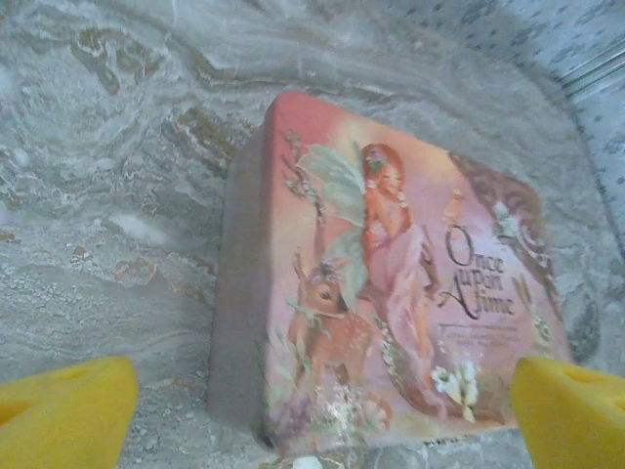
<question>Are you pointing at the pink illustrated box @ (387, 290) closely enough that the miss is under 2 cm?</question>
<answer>no</answer>
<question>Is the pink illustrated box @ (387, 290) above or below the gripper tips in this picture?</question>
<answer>above</answer>
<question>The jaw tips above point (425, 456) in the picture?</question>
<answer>yes</answer>
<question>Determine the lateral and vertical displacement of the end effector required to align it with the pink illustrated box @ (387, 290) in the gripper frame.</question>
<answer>right: 3.7 cm / down: 4.5 cm</answer>
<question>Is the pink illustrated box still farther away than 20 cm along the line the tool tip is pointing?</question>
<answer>no</answer>
